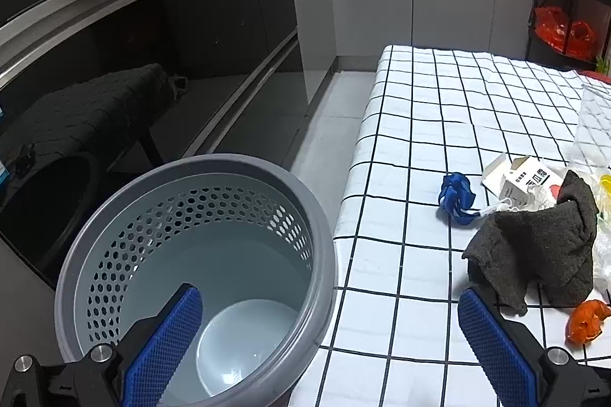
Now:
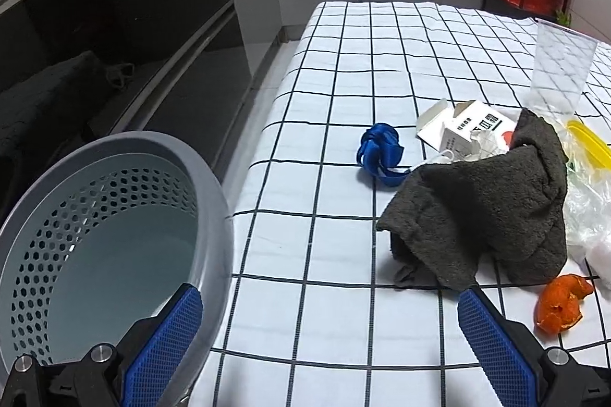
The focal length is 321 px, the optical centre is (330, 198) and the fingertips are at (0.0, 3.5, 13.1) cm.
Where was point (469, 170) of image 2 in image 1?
[530, 218]
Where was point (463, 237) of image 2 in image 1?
[519, 267]
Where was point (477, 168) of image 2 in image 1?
[535, 216]
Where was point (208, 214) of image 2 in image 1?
[321, 237]
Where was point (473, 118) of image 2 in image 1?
[528, 172]
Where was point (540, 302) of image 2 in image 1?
[571, 319]
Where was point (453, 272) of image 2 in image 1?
[511, 293]
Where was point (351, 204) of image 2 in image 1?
[432, 237]
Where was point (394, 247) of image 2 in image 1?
[470, 272]
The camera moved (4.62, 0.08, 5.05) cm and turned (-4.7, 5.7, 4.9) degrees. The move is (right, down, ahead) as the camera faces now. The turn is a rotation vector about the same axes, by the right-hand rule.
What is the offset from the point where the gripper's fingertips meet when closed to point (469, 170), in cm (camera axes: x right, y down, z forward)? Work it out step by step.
Same point in image 1: (530, 218)
Lens distortion: too large to triangulate
Depth by eye ≈ 14.2 cm
Right of the camera ≈ 6.6 cm
Down from the camera ≈ -1.3 cm
Offset = (right, down, depth) - fingertips = (6.6, -1.3, 14.2) - (0.0, 3.5, 13.1) = (6.6, -4.8, 1.1) cm
Would closing now pinch that exact spot? no
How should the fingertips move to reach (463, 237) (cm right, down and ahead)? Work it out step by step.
Same point in image 1: (519, 267)
Lens distortion: too large to triangulate
Depth by eye ≈ 16.7 cm
Right of the camera ≈ 7.4 cm
Down from the camera ≈ 2.2 cm
Offset = (right, down, depth) - fingertips = (7.4, 2.2, 16.7) - (0.0, 3.5, 13.1) = (7.4, -1.3, 3.6) cm
Would closing now pinch that exact spot? no
